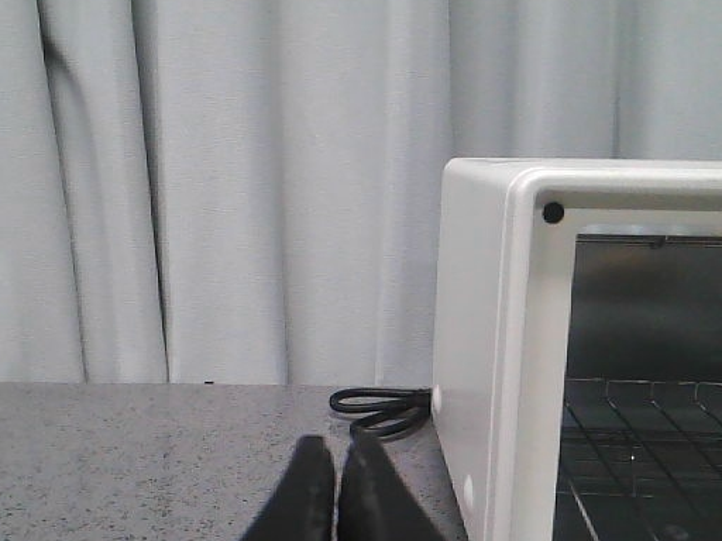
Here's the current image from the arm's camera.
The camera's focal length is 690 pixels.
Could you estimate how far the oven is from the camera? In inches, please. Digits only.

10.3

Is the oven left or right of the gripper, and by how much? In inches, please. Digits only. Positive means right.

+3.5

